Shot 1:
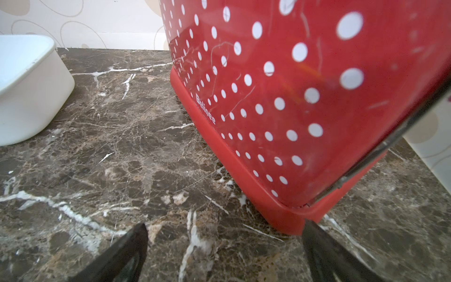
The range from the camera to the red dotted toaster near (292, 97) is seven centimetres.
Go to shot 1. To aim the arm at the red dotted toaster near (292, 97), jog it three centimetres to the right and seven centimetres up.
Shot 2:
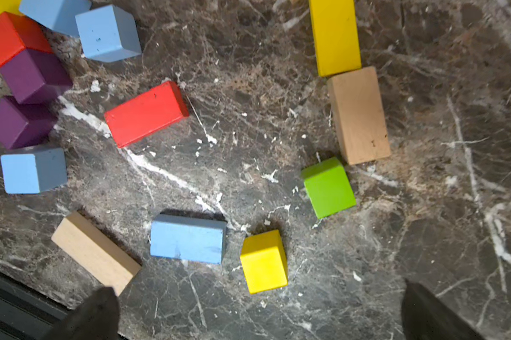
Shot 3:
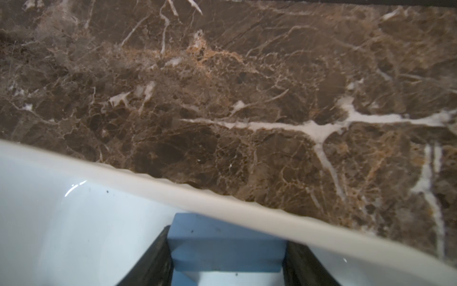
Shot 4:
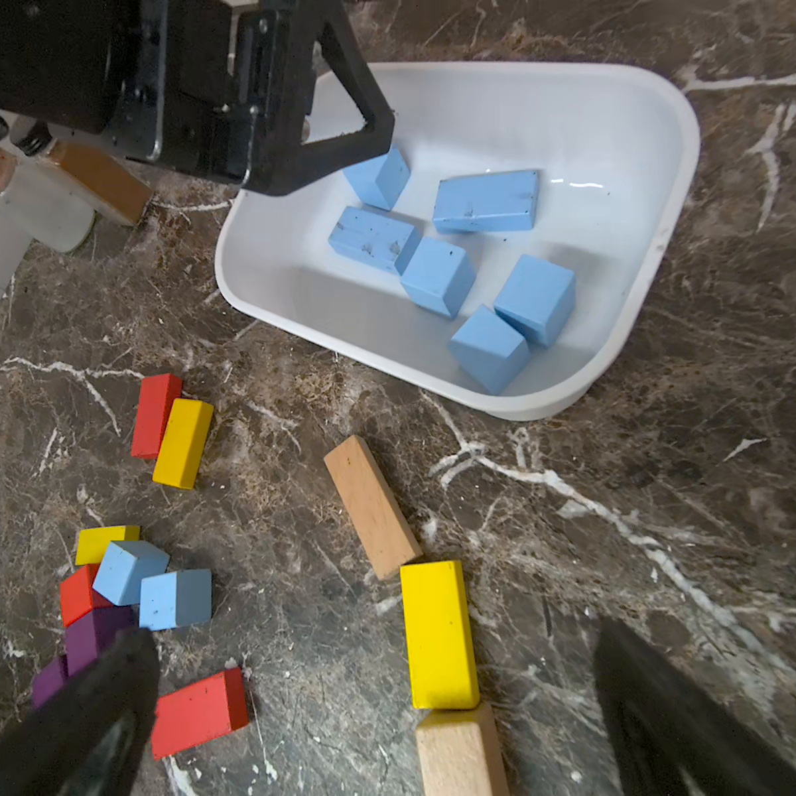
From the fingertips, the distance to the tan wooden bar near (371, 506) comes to sixteen centimetres.
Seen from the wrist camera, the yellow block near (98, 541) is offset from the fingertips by twenty-one centimetres to the left.
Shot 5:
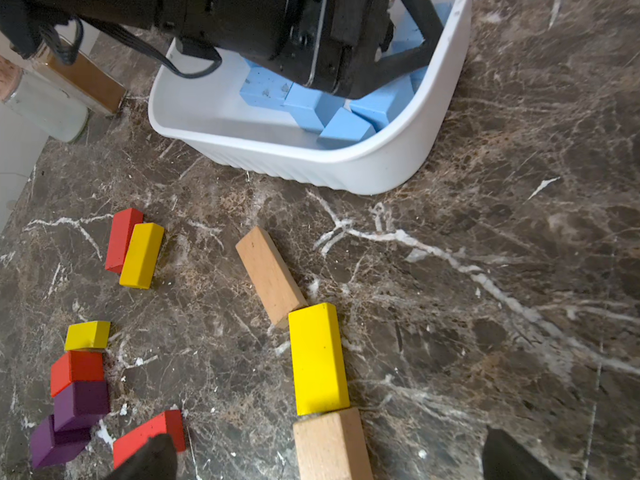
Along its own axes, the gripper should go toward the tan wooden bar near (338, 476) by zero centimetres to the right and seven centimetres down.
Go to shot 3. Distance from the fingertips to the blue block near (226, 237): two centimetres.
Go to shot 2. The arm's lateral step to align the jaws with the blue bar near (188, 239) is six centimetres to the left.
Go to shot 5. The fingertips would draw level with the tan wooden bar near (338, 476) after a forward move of three centimetres.
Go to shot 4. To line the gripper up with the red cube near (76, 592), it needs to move twenty-one centimetres to the left.
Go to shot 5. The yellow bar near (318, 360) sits ten centimetres from the gripper's fingertips.
